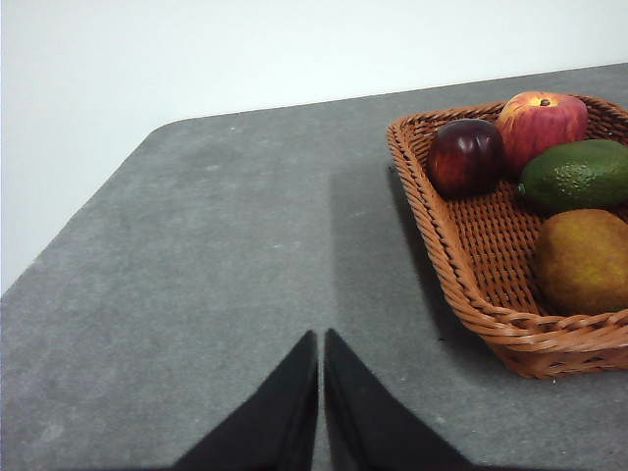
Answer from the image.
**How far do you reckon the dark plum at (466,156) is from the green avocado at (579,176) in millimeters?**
Approximately 79 millimetres.

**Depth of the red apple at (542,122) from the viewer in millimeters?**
Approximately 350 millimetres.

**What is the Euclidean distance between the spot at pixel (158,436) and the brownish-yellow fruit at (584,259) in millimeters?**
Approximately 247 millimetres.

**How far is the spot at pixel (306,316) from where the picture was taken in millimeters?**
Approximately 302 millimetres.

